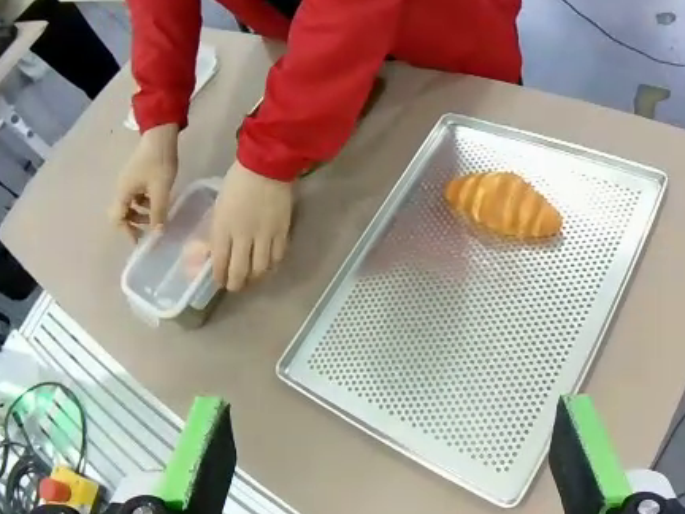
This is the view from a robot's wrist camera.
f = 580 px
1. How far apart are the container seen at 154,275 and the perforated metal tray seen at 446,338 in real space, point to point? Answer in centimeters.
41.4 centimeters
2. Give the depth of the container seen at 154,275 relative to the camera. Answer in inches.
29.5 inches
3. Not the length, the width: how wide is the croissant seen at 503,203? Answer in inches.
2.6 inches
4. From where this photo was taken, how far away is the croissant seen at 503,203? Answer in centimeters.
61.8 centimeters
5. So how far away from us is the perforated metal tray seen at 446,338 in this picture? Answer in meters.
0.605 meters
